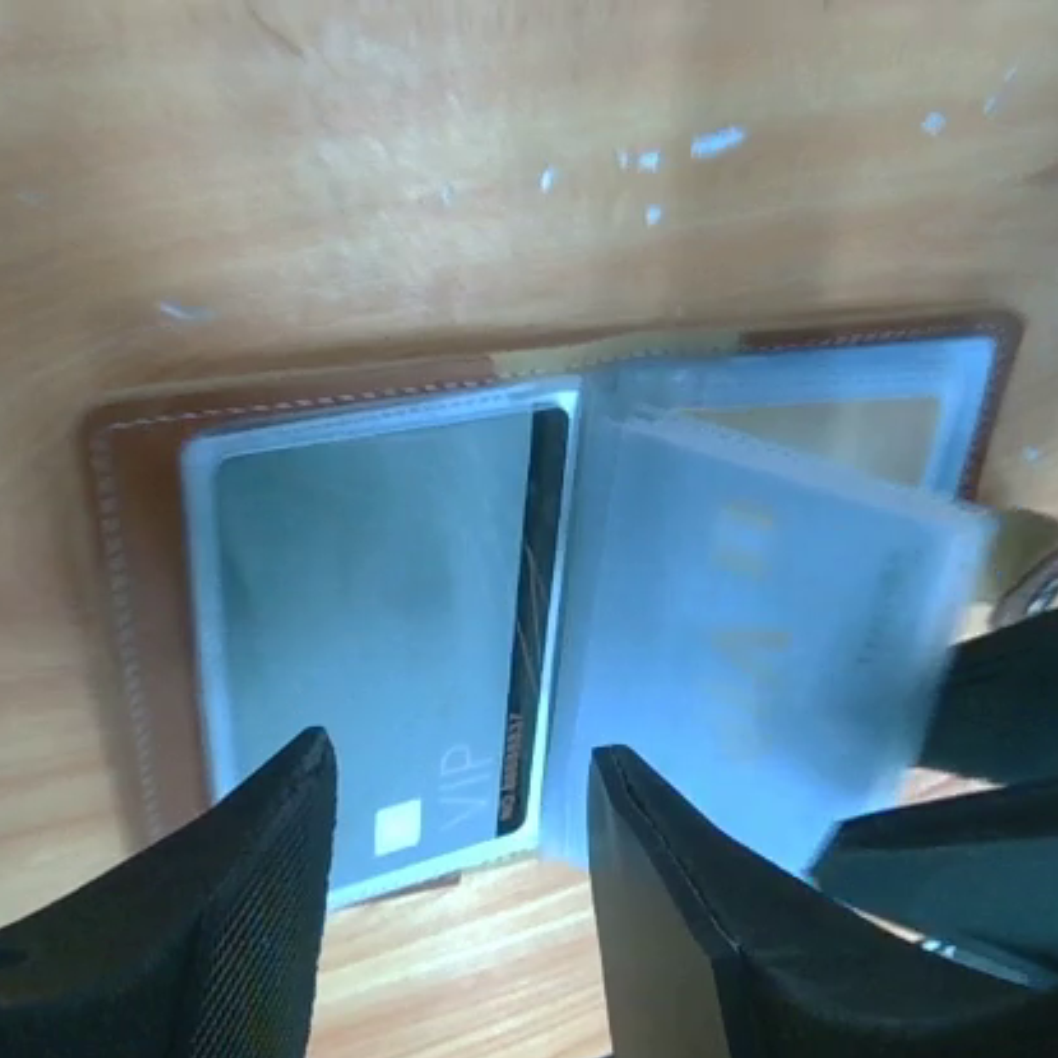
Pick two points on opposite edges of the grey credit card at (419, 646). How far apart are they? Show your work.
Physical span: about 5.6 cm
Edge pixels: (201, 664), (549, 636)
Apparent span = sqrt((549 - 201)^2 + (664 - 636)^2) = 349 px
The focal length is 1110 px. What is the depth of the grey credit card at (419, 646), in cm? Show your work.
Depth = focal length * physical span / apparent span = 1110 * 5.6 / 349 = 17.8 cm
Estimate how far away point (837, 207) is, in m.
0.17
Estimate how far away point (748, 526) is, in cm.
15.8
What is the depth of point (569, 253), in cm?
15.8
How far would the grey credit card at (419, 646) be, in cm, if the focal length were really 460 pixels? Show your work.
Depth = focal length * physical span / apparent span = 460 * 5.6 / 349 = 7.4 cm
